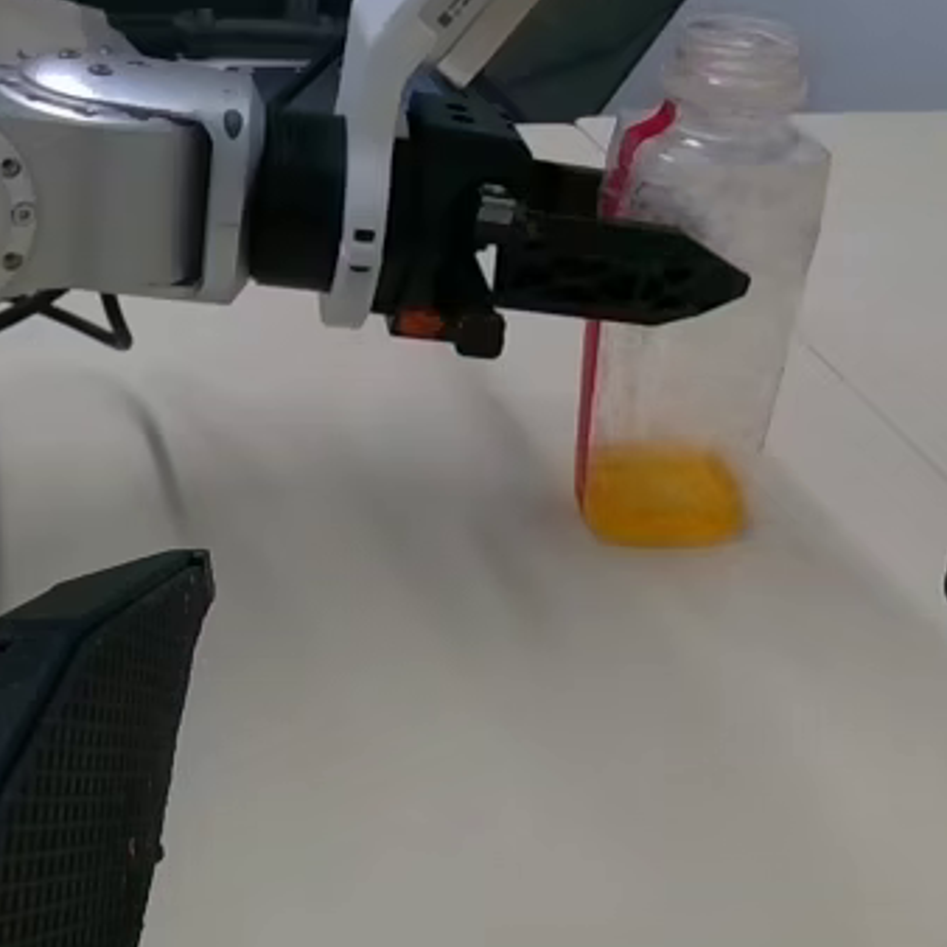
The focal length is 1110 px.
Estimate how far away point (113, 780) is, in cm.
7.7
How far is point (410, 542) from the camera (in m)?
0.360
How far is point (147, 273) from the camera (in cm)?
28.1
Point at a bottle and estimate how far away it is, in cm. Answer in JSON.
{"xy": [718, 169], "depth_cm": 28.5}
